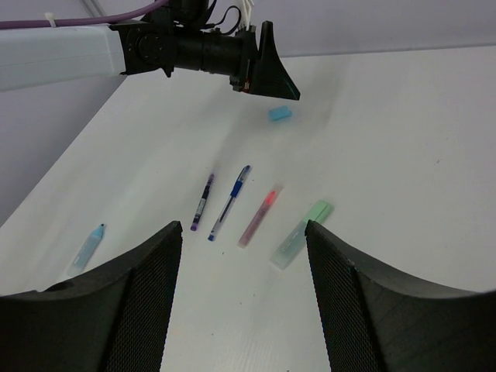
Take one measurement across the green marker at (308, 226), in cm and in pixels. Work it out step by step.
True size ≈ 12.1 cm
Edge pixels: (276, 265), (328, 203)
Size in pixels = √((328 − 276)² + (265 − 203)²) = 81 px
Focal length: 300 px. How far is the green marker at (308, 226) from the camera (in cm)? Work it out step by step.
Distance from the camera = focal length × true size / size in pixels = 300 × 12.1 / 81 = 44.8 cm
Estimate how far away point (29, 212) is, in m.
0.657
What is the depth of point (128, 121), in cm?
75.3
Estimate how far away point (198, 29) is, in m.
0.412
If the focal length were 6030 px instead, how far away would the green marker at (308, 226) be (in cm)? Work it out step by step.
Distance from the camera = focal length × true size / size in pixels = 6030 × 12.1 / 81 = 900.8 cm
